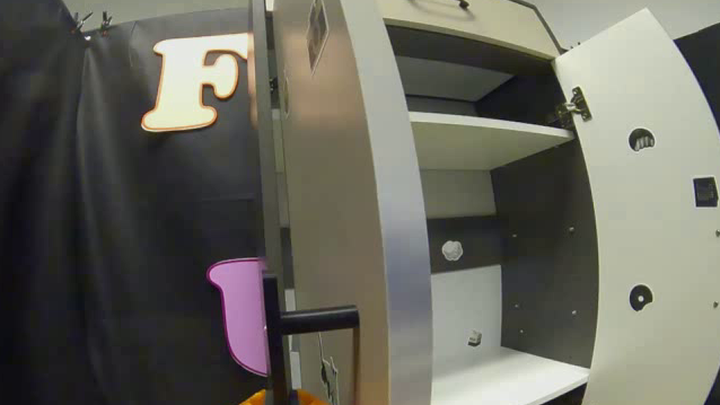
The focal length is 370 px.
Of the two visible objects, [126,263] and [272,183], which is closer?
[272,183]

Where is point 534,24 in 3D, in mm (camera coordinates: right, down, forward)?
(317, -345, 496)

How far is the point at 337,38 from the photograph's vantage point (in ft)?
0.418

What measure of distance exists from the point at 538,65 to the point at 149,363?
0.953 m

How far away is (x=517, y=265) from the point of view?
27.09 inches

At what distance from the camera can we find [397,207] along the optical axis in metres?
0.105

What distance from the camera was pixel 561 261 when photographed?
0.568 metres

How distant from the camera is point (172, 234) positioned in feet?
2.003

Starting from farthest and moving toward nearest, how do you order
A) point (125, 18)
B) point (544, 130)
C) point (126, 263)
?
1. point (125, 18)
2. point (126, 263)
3. point (544, 130)

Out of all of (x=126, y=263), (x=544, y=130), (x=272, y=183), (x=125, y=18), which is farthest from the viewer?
(x=125, y=18)

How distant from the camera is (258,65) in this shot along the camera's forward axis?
0.318 meters

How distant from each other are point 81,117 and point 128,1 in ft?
1.707

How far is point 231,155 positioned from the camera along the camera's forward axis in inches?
26.12

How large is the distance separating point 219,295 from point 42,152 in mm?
459

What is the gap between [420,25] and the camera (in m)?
0.412

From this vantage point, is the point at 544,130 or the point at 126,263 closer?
the point at 544,130

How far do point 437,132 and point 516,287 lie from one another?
453mm

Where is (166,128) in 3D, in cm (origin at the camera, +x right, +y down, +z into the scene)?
(-37.4, -17.8, 62.9)

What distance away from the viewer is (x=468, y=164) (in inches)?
26.19

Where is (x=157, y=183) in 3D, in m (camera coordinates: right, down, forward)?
(-0.385, -0.049, 0.615)

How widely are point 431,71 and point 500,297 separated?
20.97 inches

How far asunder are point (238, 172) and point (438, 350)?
0.572 meters
